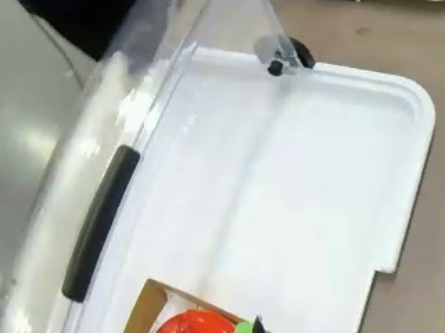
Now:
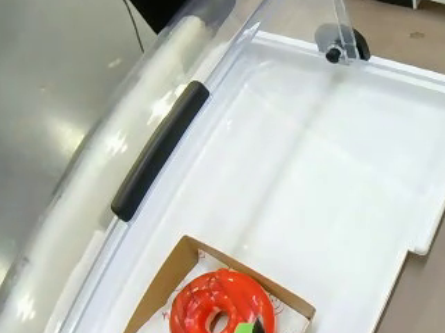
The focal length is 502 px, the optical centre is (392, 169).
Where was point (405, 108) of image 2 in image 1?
[357, 115]
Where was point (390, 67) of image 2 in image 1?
[336, 72]
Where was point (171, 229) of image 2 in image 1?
[134, 275]
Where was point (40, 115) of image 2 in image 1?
[8, 132]
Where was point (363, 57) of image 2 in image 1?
[307, 65]
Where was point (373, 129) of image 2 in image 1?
[326, 141]
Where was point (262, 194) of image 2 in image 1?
[221, 224]
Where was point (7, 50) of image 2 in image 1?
out of view
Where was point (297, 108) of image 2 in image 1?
[246, 127]
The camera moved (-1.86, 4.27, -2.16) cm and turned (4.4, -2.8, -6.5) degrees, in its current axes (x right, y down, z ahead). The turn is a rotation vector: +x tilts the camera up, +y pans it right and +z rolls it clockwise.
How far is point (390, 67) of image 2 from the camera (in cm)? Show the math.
In image 1: (336, 72)
Lens distortion: small
With the camera's turn undone = (336, 72) rotated by (-4.4, 2.8, 6.5) degrees = (370, 107)
Disparity in y = 107 − 67 = 40 px
Pixels from centre = 107 − 169 = -62 px
Depth = (focal length × move down − pixels from centre × move ahead) / disparity = (502 × 4.27 − (-62) × (-2.16)) / 40 = (2143.54 − 133.92) / 40 = 2009.62 / 40 = 50.2 cm
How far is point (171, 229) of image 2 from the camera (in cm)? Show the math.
In image 1: (134, 275)
Lens distortion: too large to triangulate
Estimated depth ≈ 45.4 cm
